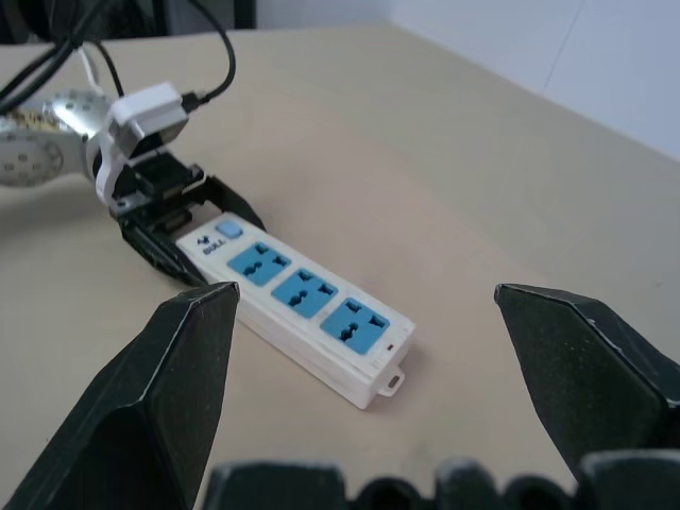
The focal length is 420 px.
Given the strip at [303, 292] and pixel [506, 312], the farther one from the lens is the strip at [303, 292].
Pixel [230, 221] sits 32 cm from the camera.
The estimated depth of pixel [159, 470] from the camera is 6 cm.
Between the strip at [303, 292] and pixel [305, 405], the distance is 7 cm.
